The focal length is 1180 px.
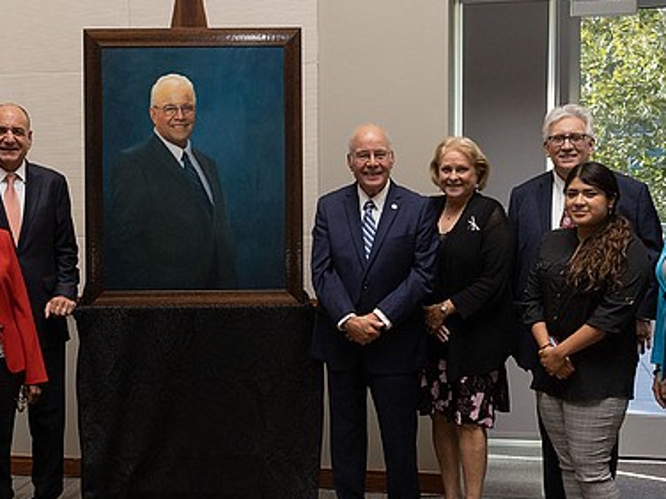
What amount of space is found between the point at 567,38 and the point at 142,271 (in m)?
2.84

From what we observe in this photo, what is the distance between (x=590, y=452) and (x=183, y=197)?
1867 mm

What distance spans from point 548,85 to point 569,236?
2211 millimetres

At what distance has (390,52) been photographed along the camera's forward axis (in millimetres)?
5674

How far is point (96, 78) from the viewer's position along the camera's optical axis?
4.78 metres

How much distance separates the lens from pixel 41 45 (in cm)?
594

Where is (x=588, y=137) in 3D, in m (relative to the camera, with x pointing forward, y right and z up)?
(4.83, 1.01, 0.44)

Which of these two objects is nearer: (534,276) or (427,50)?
(534,276)

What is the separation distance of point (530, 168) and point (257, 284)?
2.30 metres

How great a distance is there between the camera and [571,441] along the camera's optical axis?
4356 millimetres

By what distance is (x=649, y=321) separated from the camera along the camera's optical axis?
4.75 m

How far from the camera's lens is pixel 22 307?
4.41 meters

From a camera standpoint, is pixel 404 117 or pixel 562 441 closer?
pixel 562 441

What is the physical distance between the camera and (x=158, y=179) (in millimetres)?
4797

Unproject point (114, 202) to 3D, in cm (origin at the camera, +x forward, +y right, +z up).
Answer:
(480, -89, 19)

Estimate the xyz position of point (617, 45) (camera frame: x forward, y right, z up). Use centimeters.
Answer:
(637, 147, 106)

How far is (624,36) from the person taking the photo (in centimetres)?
635

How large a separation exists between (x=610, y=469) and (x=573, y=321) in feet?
1.97

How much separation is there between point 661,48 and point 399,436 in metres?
2.76

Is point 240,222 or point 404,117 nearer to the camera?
point 240,222

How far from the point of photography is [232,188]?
15.7 ft
